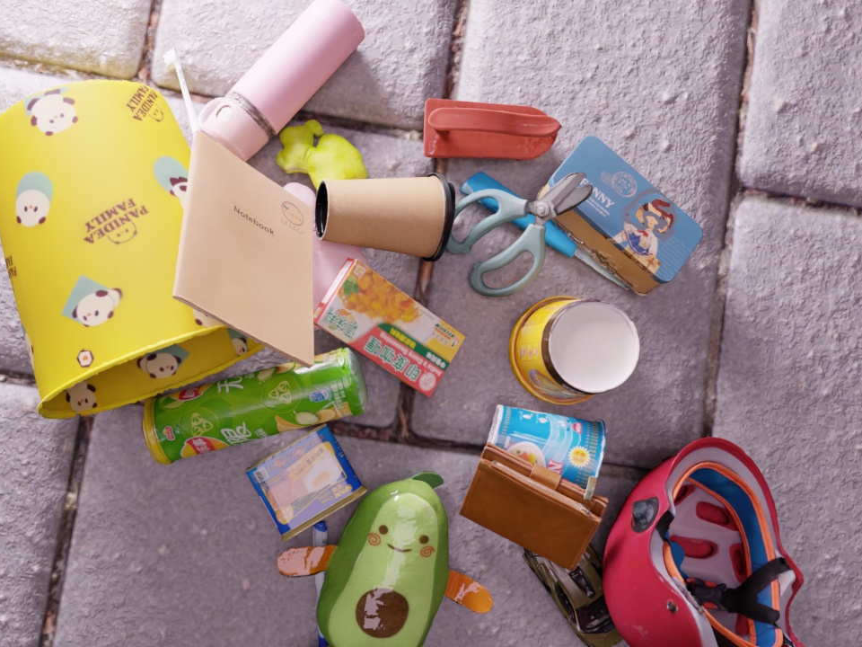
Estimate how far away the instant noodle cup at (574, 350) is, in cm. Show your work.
Edges: (508, 350), (639, 350)
Real size across the line of sight ≈ 13.7 cm
Apparent size = 639 − 508 = 131 px
Focal length ≈ 820 px
Depth = focal length × real size ÷ apparent size = 820 × 13.7 ÷ 131 = 85.8 cm
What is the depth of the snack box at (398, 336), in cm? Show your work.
Edges: (329, 288), (448, 365)
Real size across the line of sight ≈ 14.8 cm
Apparent size = √((448 − 329)² + (365 − 288)²) = 142 px
Depth = focal length × real size ÷ apparent size = 820 × 14.8 ÷ 142 = 85.5 cm
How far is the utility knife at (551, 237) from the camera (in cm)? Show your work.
Edges: (460, 185), (628, 287)
Real size across the line of sight ≈ 21.7 cm
Apparent size = √((628 − 460)² + (287 − 185)²) = 197 px
Depth = focal length × real size ÷ apparent size = 820 × 21.7 ÷ 197 = 90.3 cm
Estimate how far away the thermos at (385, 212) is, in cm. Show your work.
Edges: (316, 193), (454, 219)
Real size across the line of sight ≈ 14.4 cm
Apparent size = √((454 − 316)² + (219 − 193)²) = 140 px
Depth = focal length × real size ÷ apparent size = 820 × 14.4 ÷ 140 = 84.3 cm
